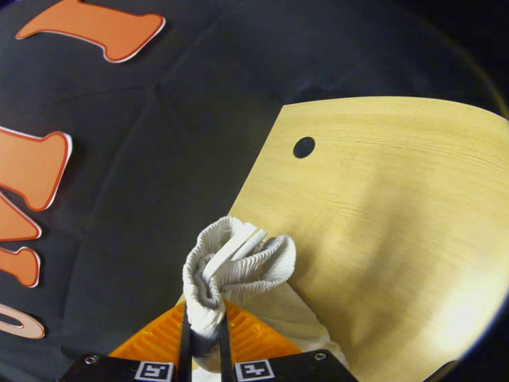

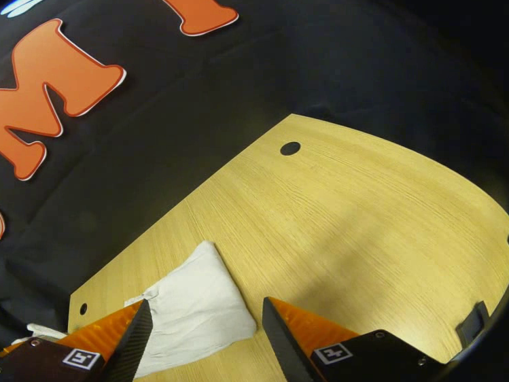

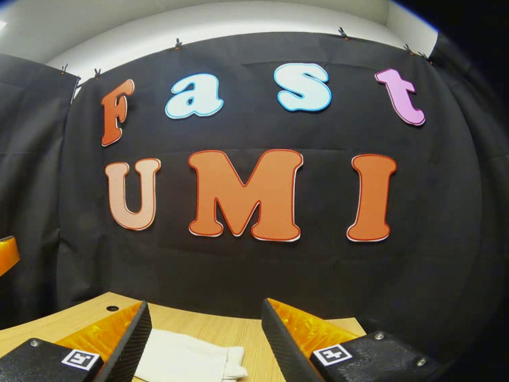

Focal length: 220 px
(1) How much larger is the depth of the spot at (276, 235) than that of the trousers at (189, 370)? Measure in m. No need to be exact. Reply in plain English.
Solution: Looks like 0.33 m.
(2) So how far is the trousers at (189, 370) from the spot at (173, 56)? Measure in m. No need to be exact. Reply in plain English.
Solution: Estimated: 1.23 m.
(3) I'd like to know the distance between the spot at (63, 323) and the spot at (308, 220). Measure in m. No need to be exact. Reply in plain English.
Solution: It's about 0.94 m.
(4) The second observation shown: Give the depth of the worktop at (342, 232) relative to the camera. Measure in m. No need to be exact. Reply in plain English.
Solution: It's roughly 0.32 m from the lens.
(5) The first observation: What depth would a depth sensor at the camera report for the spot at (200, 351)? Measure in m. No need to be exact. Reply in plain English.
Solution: 0.08 m, roughly.
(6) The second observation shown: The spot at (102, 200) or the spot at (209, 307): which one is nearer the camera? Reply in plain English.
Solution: That would be the spot at (209, 307).
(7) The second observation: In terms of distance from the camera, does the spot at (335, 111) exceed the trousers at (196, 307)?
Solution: yes
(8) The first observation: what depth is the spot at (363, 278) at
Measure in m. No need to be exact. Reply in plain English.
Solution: 0.23 m from the camera.
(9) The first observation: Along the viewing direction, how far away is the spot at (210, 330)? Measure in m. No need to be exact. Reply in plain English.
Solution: 0.09 m, roughly.
